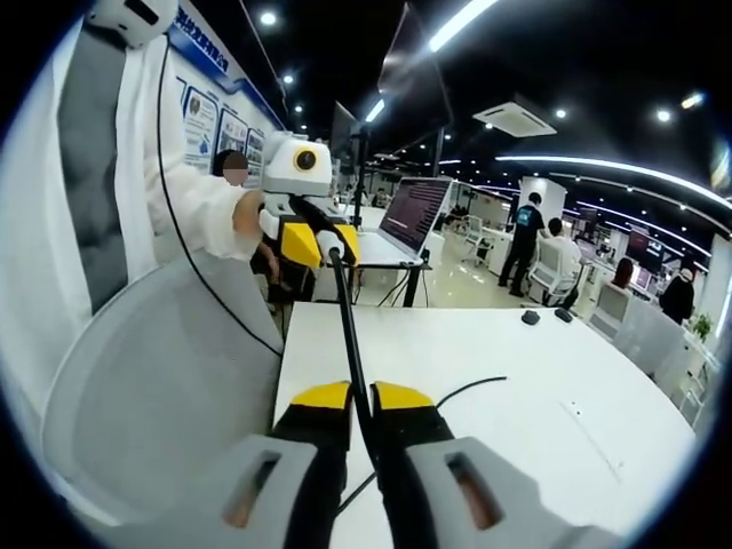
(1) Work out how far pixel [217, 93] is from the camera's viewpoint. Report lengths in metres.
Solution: Pixel [217, 93] lies at roughly 1.581 m from the camera.
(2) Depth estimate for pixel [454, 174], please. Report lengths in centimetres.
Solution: The z-distance from the camera to pixel [454, 174] is 498.2 cm.
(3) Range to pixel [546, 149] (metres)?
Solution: The distance from the camera to pixel [546, 149] is 3.036 m.
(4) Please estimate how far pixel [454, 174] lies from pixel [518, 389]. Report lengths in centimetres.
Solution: The segment joining pixel [454, 174] and pixel [518, 389] has a length of 554.7 cm.
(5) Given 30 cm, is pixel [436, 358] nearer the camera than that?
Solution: No
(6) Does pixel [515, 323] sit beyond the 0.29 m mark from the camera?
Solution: Yes
